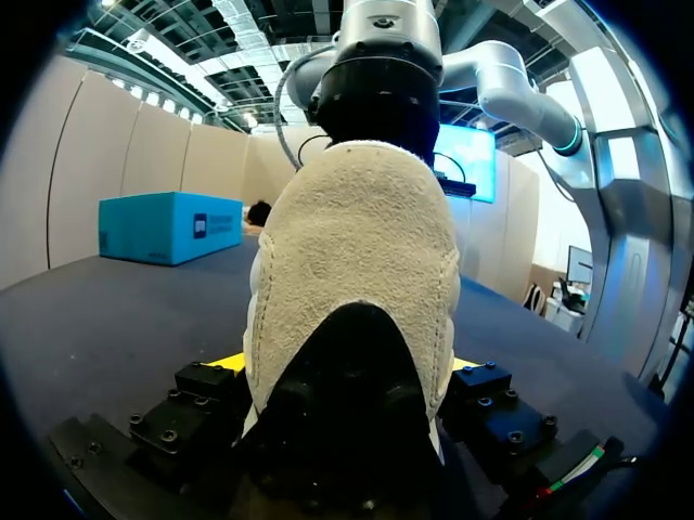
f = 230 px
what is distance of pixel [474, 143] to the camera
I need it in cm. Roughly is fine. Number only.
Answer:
153
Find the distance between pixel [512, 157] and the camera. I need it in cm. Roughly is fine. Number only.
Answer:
189
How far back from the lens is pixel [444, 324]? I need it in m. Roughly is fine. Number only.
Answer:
0.06
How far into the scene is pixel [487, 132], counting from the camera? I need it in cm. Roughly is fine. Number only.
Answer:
147
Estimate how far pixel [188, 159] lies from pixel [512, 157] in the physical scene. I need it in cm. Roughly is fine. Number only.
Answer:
356
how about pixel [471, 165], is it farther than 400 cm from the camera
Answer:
no
